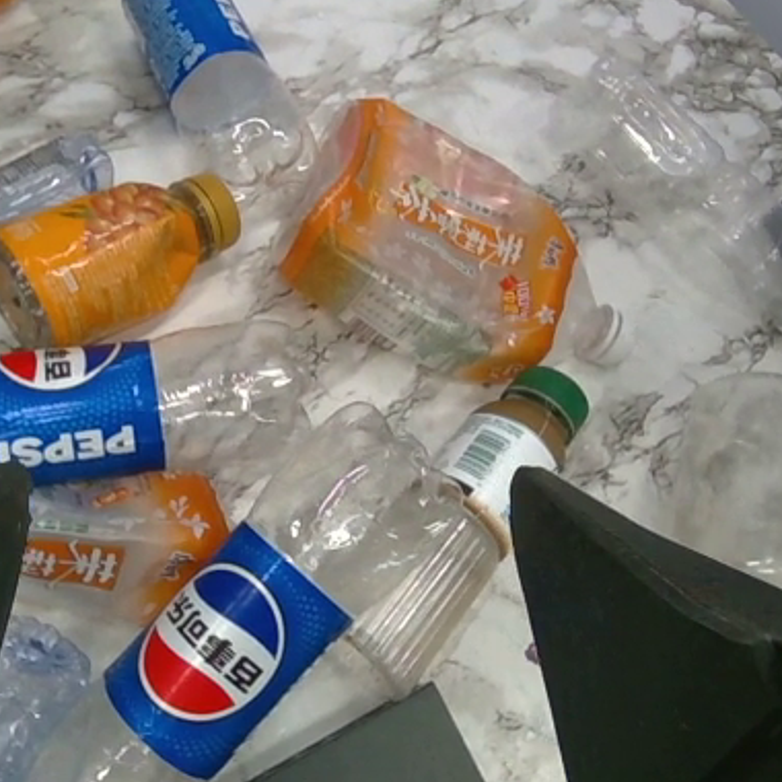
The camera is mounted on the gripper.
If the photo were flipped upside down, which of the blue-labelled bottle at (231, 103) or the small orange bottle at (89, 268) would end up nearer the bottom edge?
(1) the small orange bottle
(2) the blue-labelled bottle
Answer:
2
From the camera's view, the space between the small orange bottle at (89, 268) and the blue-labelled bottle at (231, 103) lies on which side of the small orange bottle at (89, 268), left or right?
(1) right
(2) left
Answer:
1
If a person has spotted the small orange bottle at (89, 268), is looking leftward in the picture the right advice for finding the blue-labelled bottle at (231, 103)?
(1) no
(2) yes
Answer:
1
